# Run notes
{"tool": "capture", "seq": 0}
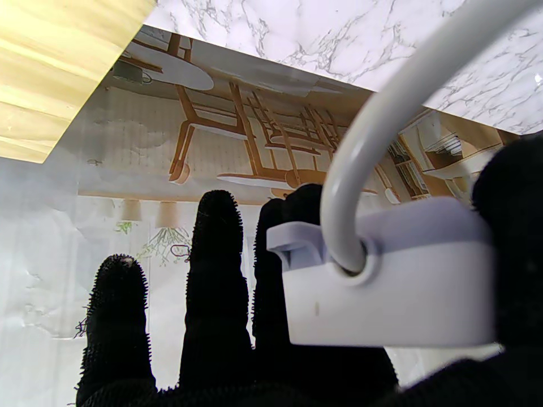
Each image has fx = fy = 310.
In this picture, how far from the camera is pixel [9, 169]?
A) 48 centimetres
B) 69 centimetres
A) 48 centimetres
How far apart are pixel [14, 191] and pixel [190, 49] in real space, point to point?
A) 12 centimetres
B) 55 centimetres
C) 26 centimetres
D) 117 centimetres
B) 55 centimetres
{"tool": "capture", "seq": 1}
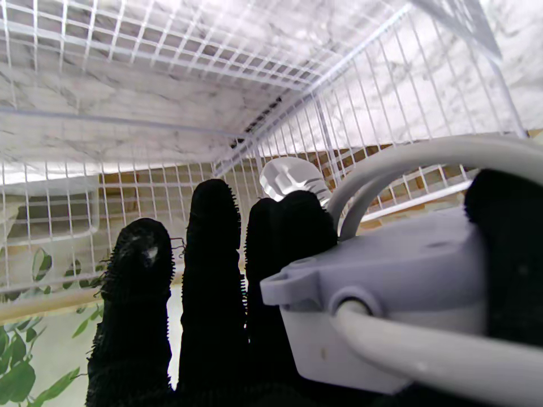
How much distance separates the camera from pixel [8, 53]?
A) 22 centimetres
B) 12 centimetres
A) 22 centimetres
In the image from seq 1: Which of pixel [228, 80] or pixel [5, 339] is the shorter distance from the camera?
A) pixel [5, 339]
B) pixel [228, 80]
B) pixel [228, 80]
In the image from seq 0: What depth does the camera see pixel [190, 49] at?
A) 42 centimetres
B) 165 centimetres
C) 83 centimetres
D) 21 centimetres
C) 83 centimetres
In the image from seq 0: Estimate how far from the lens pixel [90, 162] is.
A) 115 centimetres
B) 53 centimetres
B) 53 centimetres
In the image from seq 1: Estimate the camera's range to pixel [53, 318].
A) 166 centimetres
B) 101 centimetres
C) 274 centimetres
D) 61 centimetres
D) 61 centimetres
